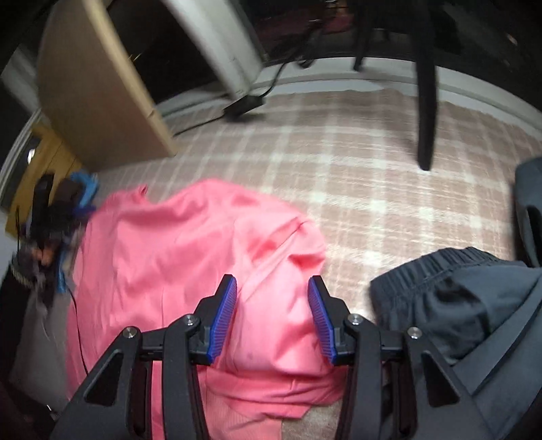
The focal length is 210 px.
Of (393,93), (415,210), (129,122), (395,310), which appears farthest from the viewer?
(129,122)

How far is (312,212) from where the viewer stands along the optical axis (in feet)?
0.539

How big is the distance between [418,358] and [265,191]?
171mm

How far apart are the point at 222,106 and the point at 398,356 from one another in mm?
359

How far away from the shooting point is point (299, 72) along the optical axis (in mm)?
243

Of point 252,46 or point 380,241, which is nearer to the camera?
point 380,241

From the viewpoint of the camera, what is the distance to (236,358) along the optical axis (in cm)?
10.6

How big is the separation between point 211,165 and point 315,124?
12.8 centimetres

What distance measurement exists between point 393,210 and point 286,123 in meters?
0.151

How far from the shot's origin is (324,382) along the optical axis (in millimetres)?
99

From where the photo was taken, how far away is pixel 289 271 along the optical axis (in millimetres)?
129

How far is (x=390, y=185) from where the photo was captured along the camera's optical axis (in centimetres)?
14.9

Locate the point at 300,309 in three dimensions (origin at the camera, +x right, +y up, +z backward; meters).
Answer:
(0.017, -0.049, -0.115)

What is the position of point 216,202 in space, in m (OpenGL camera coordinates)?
(-0.049, 0.021, -0.181)

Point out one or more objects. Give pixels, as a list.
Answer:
- dark grey garment [457, 305]

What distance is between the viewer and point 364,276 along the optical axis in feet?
0.431

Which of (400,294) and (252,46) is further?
(252,46)

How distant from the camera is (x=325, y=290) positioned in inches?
3.99
